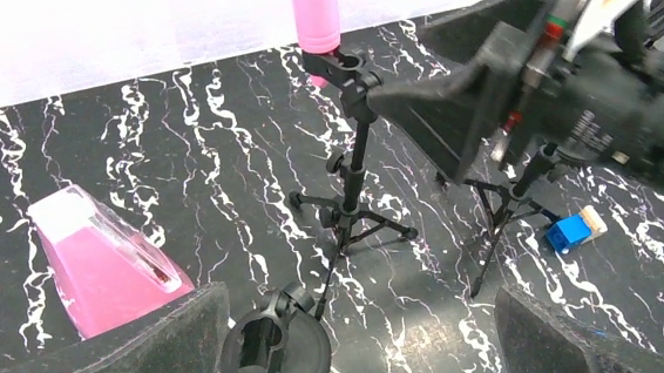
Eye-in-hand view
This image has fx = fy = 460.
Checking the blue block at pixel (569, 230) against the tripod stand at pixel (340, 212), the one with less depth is the tripod stand.
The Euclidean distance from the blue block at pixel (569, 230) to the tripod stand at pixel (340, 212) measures 30.4 centimetres.
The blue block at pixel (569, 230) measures 4.8 centimetres across.
